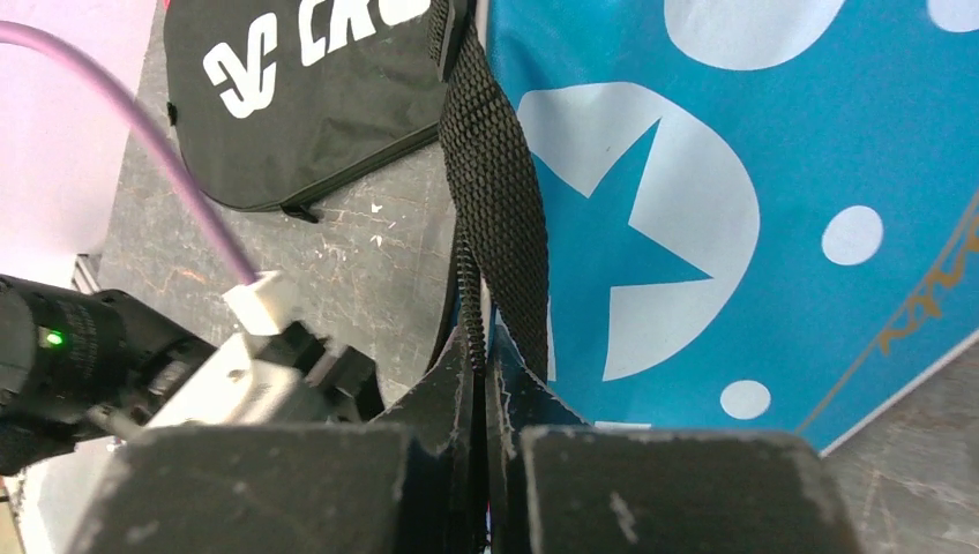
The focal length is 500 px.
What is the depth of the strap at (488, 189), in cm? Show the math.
Real size ≈ 2.0 cm
Edge pixels: (451, 194), (537, 184)
Size in pixels = √((537 - 451)² + (194 - 184)²) = 87 px
Depth = focal length · real size / size in pixels = 500 · 2.0 / 87 = 11.5 cm
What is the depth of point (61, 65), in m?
0.637
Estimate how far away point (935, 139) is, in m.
0.190
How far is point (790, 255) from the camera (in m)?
0.215
